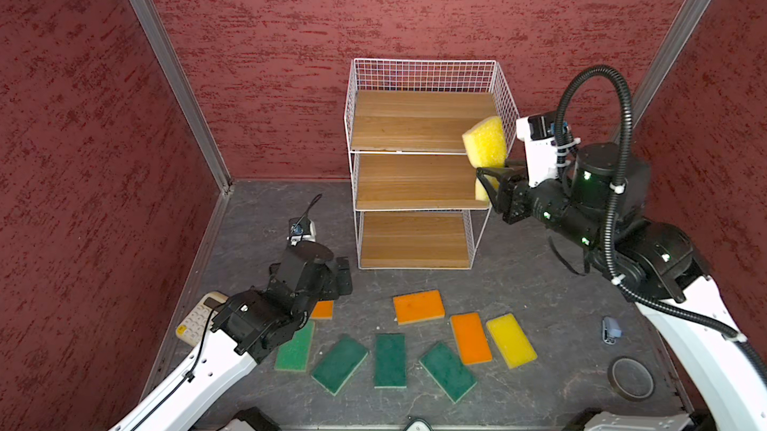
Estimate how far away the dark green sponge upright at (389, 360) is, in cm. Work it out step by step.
Edges: (389, 333), (389, 388)
True span ≈ 11.8 cm
Span in the image = 388 - 333 = 55 px
Focal length ≈ 390 px
Distance from the camera = focal length × true span / span in the image = 390 × 11.8 / 55 = 83.7 cm
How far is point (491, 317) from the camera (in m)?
0.948
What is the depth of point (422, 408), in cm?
82.1
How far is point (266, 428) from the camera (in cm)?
66.6
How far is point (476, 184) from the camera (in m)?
0.600
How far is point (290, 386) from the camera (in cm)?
84.9
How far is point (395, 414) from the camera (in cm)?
81.3
